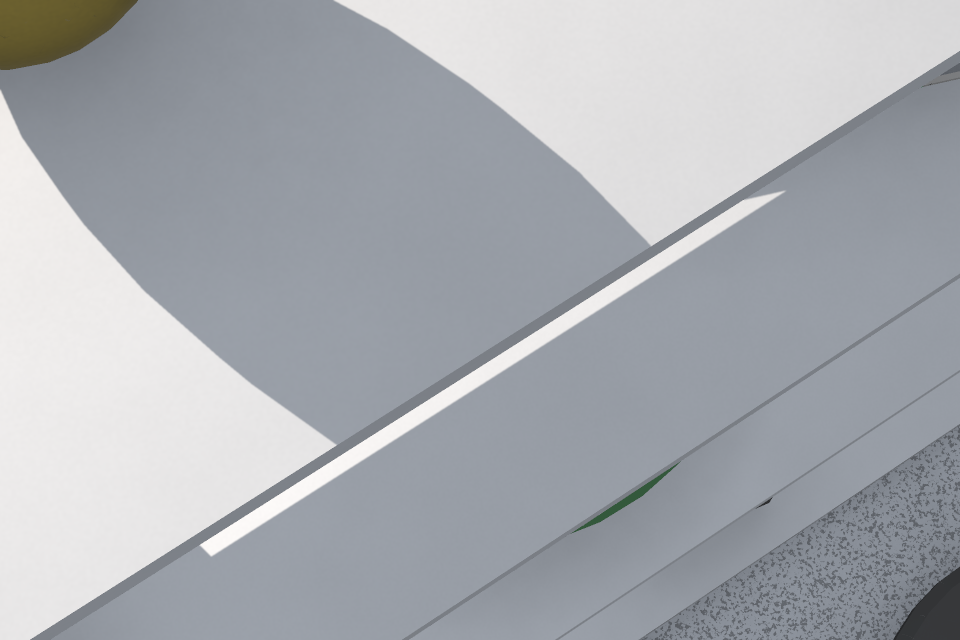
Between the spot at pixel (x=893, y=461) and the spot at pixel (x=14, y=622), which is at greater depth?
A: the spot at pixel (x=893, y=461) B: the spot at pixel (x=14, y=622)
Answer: A
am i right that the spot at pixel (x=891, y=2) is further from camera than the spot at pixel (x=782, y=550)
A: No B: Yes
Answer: A
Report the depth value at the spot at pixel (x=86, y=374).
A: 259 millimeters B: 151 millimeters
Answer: A
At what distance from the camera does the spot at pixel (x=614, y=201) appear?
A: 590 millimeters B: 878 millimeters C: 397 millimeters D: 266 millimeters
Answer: D
